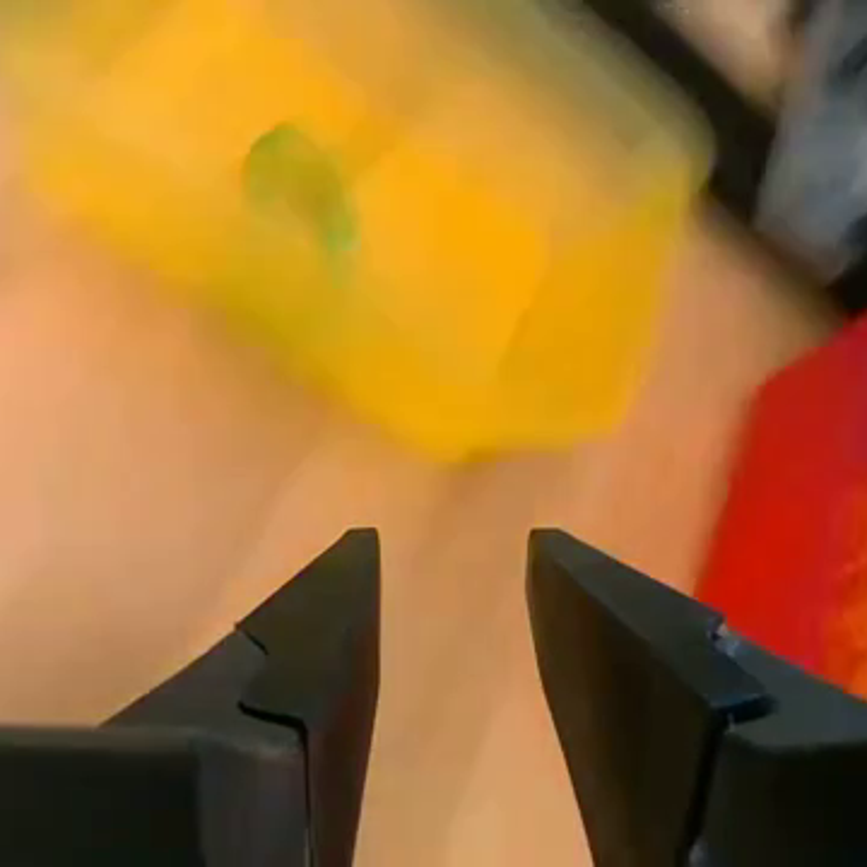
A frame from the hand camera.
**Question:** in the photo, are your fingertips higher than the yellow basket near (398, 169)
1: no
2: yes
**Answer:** 1

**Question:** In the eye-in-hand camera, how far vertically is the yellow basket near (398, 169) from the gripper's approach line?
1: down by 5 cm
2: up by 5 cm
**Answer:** 2

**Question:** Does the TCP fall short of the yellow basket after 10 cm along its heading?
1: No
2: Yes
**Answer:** 2

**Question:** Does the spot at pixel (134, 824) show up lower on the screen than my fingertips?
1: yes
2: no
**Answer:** 1

